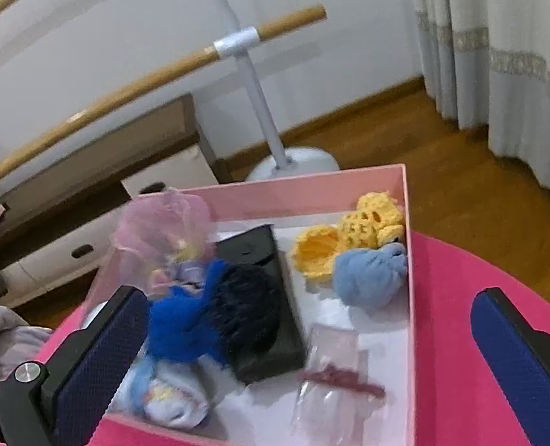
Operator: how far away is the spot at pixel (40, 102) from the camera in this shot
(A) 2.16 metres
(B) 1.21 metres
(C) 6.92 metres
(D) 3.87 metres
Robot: B
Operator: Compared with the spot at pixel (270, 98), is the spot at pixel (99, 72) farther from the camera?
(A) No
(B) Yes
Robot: A
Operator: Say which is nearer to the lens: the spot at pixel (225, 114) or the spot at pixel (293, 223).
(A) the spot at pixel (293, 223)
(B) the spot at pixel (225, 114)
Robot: A
